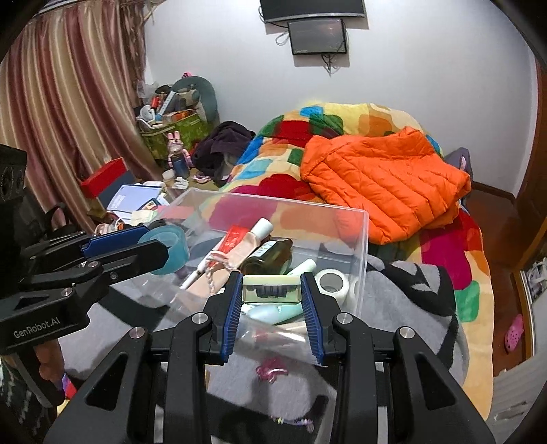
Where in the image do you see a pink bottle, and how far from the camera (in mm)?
[239,246], 258 mm

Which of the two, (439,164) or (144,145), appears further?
(144,145)

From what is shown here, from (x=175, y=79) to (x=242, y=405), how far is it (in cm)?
230.8

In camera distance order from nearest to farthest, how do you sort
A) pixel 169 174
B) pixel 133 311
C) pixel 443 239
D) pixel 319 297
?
1. pixel 319 297
2. pixel 133 311
3. pixel 443 239
4. pixel 169 174

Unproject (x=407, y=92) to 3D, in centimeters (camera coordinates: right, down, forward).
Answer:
(102.4, -99.1, 106.7)

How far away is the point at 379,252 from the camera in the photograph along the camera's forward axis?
0.411m

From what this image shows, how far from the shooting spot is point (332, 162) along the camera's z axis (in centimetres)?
51.5

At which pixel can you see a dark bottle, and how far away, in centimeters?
(270, 258), 21.3 centimeters

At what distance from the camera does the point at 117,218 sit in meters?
0.752

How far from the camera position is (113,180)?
896mm

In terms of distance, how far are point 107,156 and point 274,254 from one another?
6.056 feet

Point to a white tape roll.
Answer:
[332,282]

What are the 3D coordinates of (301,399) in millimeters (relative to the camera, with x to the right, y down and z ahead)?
(28, 153, 138)

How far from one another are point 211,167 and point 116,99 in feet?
4.361

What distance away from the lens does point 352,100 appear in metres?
1.302

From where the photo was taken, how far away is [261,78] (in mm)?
1401

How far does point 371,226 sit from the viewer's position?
0.387 meters

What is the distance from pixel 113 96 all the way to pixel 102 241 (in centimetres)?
195.2

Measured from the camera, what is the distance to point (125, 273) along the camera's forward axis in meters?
0.097

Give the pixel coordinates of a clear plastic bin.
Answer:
(362, 239)

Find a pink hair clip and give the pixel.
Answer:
(270, 372)

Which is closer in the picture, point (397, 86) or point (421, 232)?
point (421, 232)
